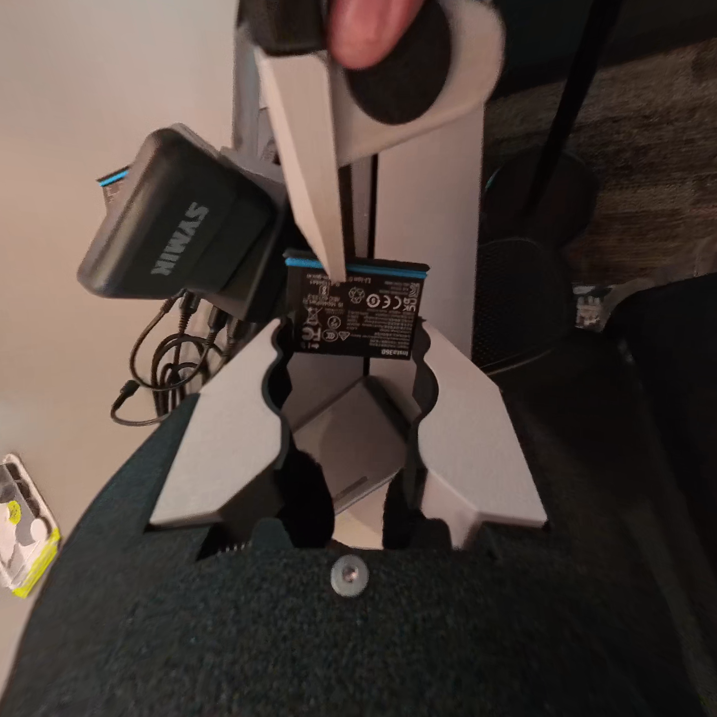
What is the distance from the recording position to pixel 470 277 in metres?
0.19

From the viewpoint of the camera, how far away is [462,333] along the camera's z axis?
0.19m

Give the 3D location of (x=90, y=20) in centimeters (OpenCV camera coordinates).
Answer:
(-25.3, -32.0, 29.3)

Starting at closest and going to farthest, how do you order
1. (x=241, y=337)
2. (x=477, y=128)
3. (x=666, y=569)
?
(x=477, y=128) < (x=241, y=337) < (x=666, y=569)

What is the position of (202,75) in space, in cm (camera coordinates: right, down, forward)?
(-12.6, -22.7, 25.0)

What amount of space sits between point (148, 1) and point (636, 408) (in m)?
0.58

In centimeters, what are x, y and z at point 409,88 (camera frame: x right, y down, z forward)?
(1.3, -6.8, 7.9)

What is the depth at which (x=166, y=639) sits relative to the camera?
4.3 cm

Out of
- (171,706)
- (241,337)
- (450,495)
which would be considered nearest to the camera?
(171,706)

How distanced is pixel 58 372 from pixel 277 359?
358mm

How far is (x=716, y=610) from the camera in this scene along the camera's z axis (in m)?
0.31

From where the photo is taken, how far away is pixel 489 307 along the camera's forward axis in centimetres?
22.3

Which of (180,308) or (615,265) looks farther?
(615,265)

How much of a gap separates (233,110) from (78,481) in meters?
0.37

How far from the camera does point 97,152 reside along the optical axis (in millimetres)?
295

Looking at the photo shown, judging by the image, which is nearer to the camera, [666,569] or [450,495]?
[450,495]

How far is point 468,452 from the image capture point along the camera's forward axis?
0.248ft

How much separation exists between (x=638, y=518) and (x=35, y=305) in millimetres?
665

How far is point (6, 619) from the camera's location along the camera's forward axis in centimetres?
36.7

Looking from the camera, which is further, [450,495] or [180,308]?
[180,308]

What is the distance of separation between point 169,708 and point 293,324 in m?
0.11

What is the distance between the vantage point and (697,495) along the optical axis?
9.99 inches

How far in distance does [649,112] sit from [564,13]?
0.29 metres
